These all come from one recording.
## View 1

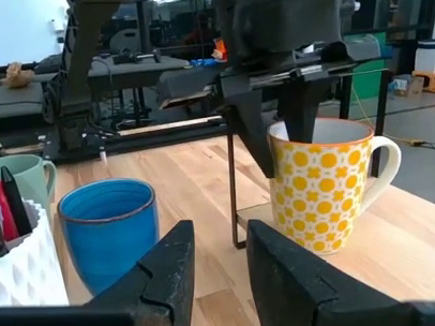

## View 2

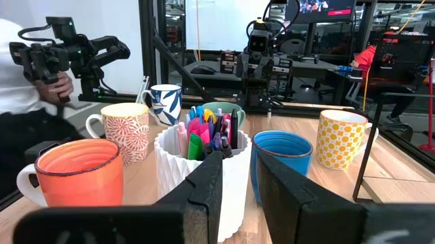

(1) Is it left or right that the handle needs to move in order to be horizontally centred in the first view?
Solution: left
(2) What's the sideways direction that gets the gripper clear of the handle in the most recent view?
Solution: right
